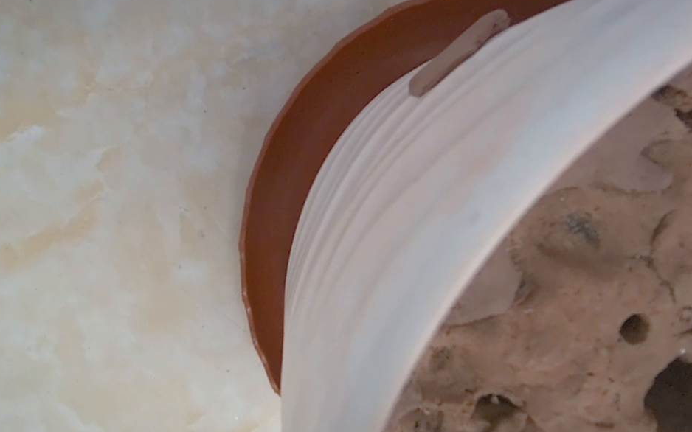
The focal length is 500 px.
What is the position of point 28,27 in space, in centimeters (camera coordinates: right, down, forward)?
(-13.3, -7.4, 19.0)

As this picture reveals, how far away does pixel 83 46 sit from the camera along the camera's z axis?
19.6 cm

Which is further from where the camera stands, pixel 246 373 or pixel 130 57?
pixel 246 373

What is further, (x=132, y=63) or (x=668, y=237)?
(x=132, y=63)

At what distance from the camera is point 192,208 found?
0.717 ft

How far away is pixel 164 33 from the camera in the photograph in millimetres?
201

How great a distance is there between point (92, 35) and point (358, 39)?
11.2cm

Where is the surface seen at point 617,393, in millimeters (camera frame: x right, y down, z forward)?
(65, 41, 132)

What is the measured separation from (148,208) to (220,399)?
0.096 m

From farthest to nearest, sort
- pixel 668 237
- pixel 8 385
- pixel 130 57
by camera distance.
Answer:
pixel 8 385 > pixel 130 57 > pixel 668 237

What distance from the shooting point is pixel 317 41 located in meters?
0.213

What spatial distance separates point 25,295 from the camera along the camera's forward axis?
213 millimetres

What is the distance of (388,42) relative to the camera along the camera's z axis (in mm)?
201

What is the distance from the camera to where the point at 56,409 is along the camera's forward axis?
228mm

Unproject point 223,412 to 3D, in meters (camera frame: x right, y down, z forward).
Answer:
(-0.062, 0.092, 0.243)

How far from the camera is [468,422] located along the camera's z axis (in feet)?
0.426

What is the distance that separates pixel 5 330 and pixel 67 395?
0.041m

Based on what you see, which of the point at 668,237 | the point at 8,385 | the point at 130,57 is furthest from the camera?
the point at 8,385

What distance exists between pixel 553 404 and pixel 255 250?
0.127 meters

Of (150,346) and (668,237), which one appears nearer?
(668,237)

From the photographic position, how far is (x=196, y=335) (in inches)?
9.15

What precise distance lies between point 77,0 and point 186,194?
0.088 meters

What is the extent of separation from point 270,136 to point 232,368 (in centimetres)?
11.0
